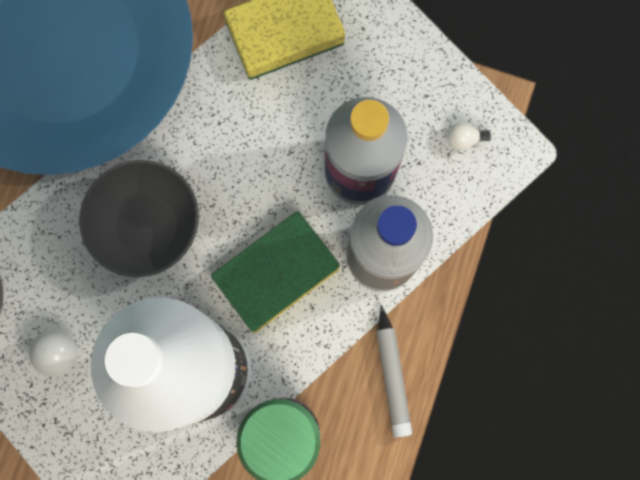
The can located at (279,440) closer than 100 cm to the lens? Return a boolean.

true

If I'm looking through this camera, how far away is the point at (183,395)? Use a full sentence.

From the viewpoint of this photo, the point at (183,395) is 52.8 cm away.

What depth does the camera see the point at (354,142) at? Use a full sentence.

The distance from the camera to the point at (354,142) comes out to 68.3 cm.

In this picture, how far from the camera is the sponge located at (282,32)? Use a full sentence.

Along the camera's viewing axis, the sponge located at (282,32) is 81.5 cm out.

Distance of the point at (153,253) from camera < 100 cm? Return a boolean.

true

